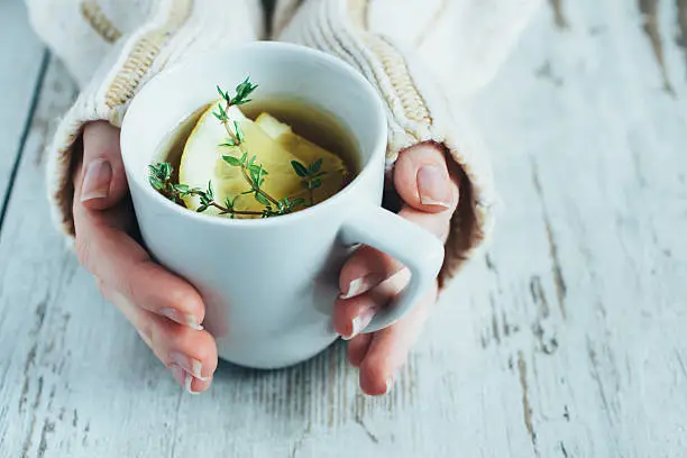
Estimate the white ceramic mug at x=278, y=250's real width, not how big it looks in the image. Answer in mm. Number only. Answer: 81
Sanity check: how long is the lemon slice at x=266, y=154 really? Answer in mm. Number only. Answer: 55
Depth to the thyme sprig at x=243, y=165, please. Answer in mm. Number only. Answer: 417
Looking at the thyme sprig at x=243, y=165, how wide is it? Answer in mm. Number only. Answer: 44
